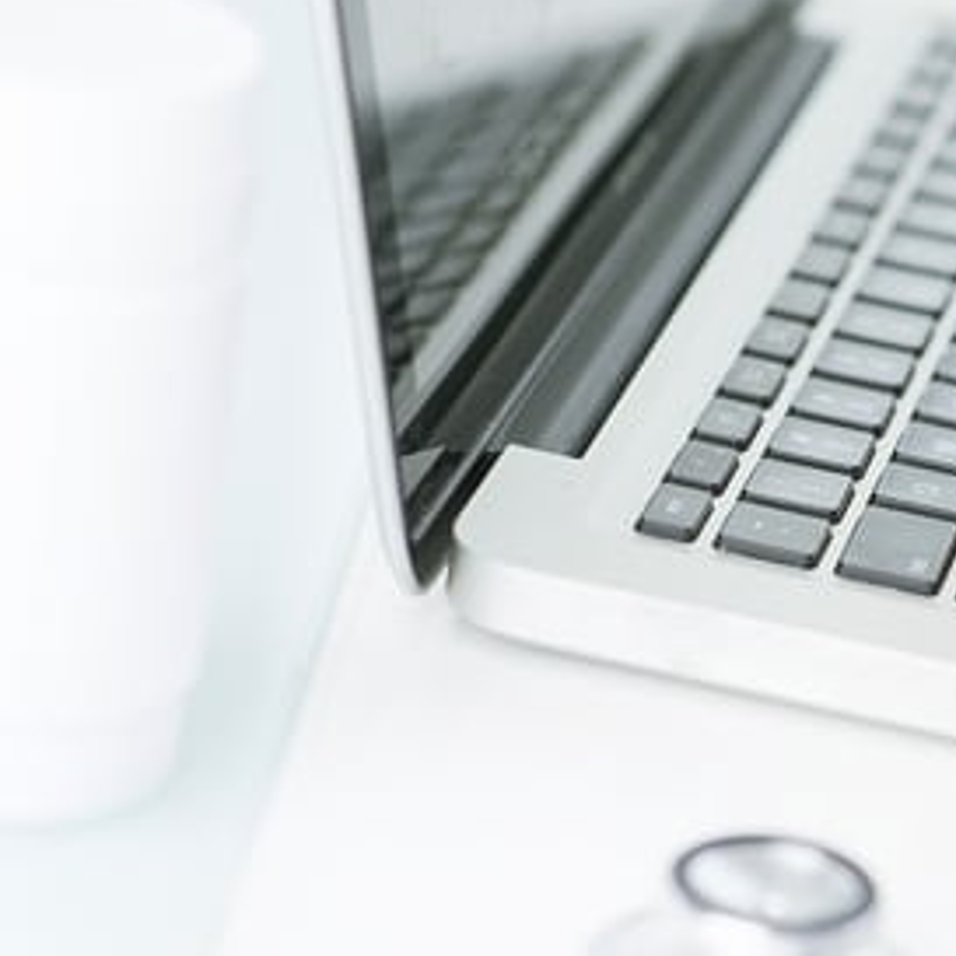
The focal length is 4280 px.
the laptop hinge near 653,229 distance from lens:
81 cm
